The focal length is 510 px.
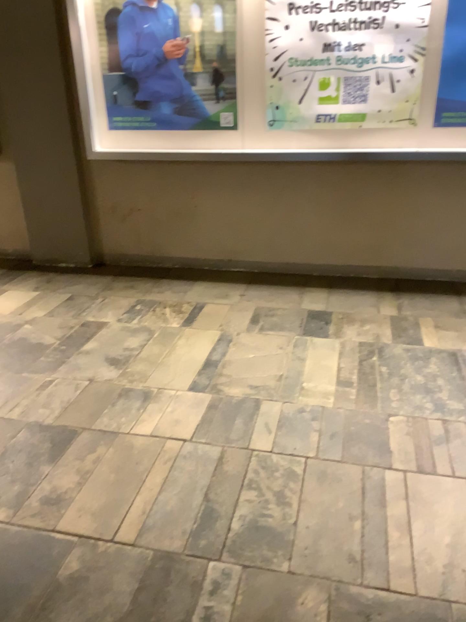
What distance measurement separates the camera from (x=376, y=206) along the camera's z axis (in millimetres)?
3102

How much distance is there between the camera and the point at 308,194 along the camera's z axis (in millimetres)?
3170

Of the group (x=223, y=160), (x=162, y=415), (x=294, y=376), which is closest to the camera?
(x=162, y=415)

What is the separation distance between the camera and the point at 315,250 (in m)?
3.30

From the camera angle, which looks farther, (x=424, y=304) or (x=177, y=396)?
(x=424, y=304)

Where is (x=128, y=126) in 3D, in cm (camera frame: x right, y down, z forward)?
(-65, -112, 322)

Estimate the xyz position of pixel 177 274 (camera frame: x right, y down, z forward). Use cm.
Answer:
(-37, -20, 343)

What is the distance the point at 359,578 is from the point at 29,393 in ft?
4.82

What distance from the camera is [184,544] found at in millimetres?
1406

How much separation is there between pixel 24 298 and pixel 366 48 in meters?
2.42

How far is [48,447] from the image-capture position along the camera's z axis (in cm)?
180

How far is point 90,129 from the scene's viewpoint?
3.30 metres

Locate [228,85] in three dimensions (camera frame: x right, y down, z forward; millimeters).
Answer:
(-23, -1276, 2980)

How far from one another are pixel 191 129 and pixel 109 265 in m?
1.13

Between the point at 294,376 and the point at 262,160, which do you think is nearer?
the point at 294,376

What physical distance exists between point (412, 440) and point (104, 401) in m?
1.18

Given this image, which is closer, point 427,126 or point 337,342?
point 337,342

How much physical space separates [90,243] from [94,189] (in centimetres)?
38

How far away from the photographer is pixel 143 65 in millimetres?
3049

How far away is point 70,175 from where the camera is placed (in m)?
3.42

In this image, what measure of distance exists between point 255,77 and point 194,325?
1.46m

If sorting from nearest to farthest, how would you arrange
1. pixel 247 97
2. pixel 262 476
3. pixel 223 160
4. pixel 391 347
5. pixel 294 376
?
pixel 262 476 → pixel 294 376 → pixel 391 347 → pixel 247 97 → pixel 223 160

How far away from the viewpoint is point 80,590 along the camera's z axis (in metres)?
1.28
